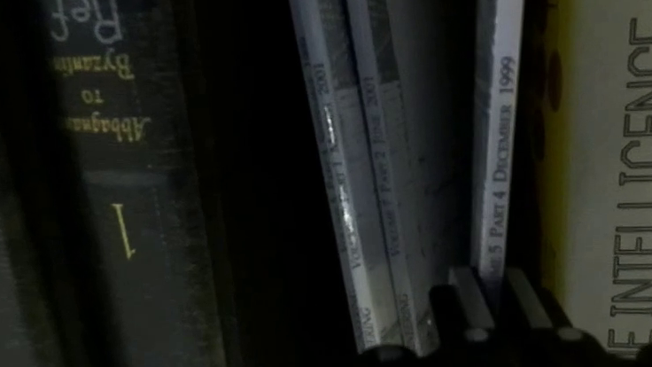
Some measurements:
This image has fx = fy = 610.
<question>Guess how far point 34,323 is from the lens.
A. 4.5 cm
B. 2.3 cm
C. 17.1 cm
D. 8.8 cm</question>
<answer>C</answer>
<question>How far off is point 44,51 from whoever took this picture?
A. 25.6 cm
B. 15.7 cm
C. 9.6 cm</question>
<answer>B</answer>
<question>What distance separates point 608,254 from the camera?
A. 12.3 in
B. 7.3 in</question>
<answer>B</answer>
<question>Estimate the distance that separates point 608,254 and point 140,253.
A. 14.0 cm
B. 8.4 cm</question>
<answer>A</answer>
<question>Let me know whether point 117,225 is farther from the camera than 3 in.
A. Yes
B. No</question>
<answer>A</answer>
